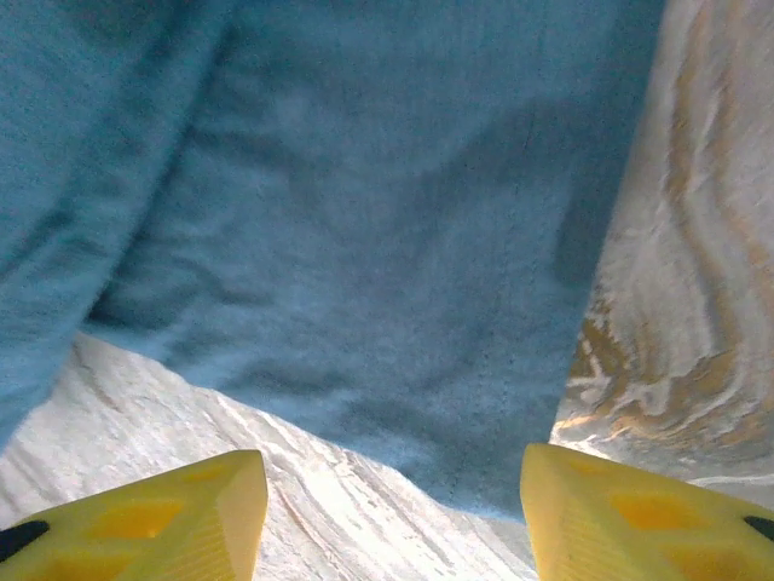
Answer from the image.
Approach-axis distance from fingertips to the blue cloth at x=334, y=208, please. It's 1.7in.
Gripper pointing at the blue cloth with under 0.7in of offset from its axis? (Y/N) N
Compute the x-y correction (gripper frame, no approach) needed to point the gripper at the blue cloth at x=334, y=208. Go 0.6in left and 1.6in up.
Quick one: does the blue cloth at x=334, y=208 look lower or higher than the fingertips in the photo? In the photo, the blue cloth at x=334, y=208 appears higher than the fingertips.
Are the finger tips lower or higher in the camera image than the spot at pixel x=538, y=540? In the camera image, the finger tips appear higher than the spot at pixel x=538, y=540.
